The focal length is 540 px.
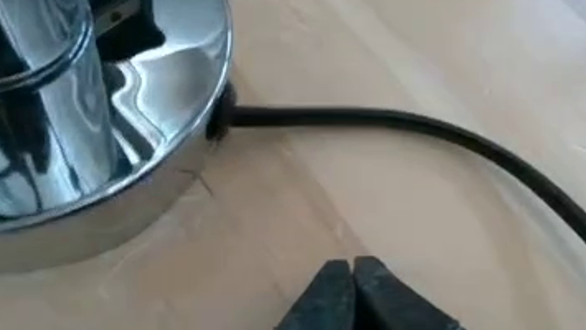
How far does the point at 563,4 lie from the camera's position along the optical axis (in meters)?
0.173

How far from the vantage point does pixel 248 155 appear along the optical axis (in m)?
0.122

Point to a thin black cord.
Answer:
(542,187)

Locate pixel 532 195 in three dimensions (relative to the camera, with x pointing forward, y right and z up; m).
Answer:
(0.131, 0.059, -0.008)

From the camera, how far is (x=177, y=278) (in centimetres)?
10.5

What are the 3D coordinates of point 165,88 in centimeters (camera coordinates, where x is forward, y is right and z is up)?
(10.4, -2.4, 1.5)

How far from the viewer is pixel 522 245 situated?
12.2cm

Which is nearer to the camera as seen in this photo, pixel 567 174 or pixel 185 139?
pixel 185 139

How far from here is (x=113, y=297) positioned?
0.330 feet

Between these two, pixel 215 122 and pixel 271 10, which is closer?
pixel 215 122

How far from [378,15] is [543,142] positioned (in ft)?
0.188

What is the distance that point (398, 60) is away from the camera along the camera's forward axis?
0.146 meters

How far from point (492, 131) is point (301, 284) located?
6.8 cm

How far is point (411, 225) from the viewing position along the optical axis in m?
0.120

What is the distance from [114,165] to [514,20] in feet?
0.421

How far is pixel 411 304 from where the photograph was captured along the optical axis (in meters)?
0.080

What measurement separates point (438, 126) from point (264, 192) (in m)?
0.047
